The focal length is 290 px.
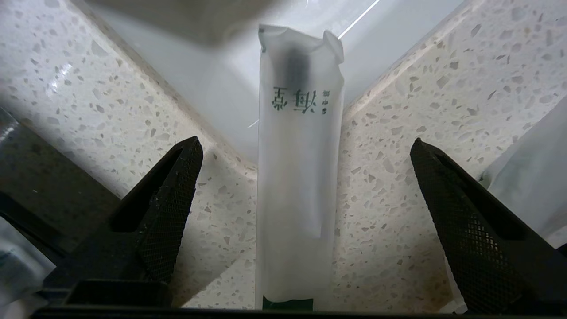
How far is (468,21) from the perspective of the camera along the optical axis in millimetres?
117

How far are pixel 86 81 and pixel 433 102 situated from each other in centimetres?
15.7

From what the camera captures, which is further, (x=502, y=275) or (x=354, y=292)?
(x=354, y=292)

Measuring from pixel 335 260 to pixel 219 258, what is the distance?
6.3 centimetres

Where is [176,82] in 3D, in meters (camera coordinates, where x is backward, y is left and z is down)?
(-0.147, 0.055, -0.041)

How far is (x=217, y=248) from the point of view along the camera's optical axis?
154 mm

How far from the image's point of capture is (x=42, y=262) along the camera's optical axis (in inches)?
5.53

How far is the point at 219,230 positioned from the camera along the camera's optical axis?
0.494 ft

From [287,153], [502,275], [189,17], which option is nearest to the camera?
[502,275]

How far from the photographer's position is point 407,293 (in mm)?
160

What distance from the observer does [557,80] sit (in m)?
0.123

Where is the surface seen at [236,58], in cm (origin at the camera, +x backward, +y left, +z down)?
(-23.7, 3.9, -8.6)

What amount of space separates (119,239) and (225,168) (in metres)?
0.069

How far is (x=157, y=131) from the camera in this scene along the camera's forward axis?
0.445 feet

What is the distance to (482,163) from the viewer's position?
13.5 cm

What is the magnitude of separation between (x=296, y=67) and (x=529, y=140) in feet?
0.321

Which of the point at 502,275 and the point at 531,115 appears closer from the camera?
the point at 502,275

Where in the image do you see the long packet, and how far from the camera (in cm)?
(299, 177), 12.4 cm
